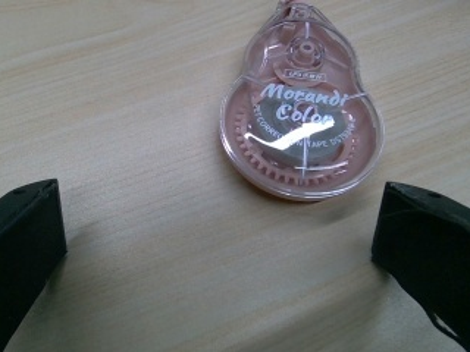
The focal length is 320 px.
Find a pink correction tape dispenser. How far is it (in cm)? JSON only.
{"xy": [303, 129], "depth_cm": 9.9}
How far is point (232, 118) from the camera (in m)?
0.108
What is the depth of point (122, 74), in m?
0.129
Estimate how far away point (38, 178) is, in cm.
10.9
